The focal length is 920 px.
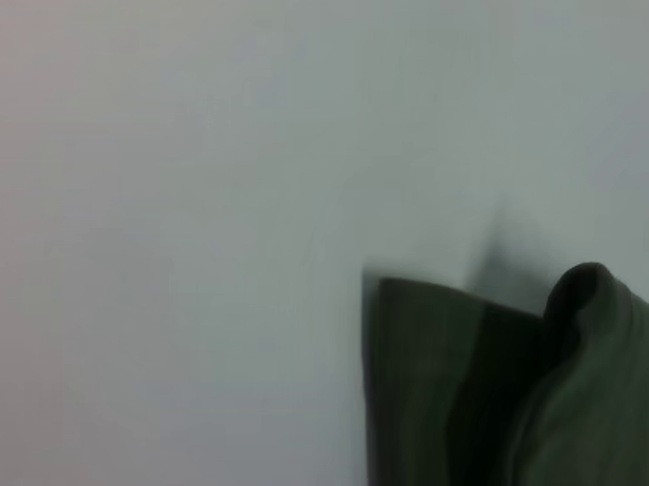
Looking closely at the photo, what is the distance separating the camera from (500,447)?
0.208 metres

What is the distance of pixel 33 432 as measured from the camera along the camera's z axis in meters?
0.142

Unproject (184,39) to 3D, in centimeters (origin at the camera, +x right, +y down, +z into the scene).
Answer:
(-2.5, -3.7, 16.9)

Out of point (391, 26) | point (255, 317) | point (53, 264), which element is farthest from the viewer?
point (391, 26)

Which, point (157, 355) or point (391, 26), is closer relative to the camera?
point (157, 355)

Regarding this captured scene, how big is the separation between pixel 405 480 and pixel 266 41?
0.095 meters

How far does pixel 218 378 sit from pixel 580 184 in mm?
131

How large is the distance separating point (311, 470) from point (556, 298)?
0.084m

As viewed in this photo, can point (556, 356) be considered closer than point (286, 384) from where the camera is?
No

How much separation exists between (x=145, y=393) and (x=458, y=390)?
0.079 m

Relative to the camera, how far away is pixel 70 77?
15.3 centimetres

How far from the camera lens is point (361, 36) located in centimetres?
20.0

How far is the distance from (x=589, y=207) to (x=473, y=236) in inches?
2.07

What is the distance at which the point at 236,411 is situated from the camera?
0.169 meters

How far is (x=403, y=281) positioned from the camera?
20.1 cm

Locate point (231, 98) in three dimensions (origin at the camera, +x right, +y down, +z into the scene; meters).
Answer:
(-0.018, -0.027, 0.176)

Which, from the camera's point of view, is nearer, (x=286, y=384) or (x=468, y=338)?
(x=286, y=384)

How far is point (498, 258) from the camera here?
22.5 cm

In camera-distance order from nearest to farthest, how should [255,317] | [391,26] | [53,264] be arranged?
1. [53,264]
2. [255,317]
3. [391,26]

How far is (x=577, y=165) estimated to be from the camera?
25.4 centimetres

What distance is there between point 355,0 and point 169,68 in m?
0.052

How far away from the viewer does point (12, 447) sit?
0.457ft

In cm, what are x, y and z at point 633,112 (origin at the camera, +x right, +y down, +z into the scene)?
(9.3, -3.9, 27.9)
